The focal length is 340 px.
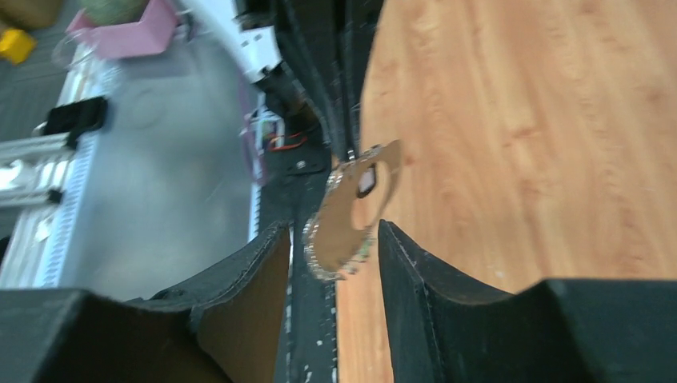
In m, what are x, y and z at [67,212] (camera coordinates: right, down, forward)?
(-0.488, 0.037, 0.608)

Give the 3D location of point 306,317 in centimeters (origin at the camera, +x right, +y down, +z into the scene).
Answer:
(-4.3, 16.8, 46.0)

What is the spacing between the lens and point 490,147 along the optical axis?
500 mm

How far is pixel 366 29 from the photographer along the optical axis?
0.155 metres

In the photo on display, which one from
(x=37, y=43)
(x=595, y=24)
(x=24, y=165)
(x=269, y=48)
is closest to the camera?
(x=269, y=48)

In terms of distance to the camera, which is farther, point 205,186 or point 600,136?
point 205,186

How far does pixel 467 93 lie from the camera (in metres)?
0.540

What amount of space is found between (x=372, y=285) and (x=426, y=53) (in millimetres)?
397

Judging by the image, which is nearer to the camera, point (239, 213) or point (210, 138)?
point (239, 213)

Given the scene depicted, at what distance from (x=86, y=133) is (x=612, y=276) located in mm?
896

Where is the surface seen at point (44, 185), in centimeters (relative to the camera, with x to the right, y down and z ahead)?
(-56.1, -1.1, 64.2)

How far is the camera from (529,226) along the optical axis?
450 millimetres

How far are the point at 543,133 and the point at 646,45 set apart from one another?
21.1 centimetres

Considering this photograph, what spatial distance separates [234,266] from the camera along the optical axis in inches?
3.74

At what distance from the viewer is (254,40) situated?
41.4cm

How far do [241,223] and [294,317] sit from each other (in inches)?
6.47

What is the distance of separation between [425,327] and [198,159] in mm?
589

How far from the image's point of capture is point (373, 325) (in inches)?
17.43

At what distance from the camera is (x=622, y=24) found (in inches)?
20.93

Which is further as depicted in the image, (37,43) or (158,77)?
(37,43)

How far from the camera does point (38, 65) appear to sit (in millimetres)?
2178

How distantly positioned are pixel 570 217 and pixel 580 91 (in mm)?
200

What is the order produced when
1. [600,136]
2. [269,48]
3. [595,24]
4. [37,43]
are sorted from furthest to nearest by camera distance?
1. [37,43]
2. [595,24]
3. [600,136]
4. [269,48]
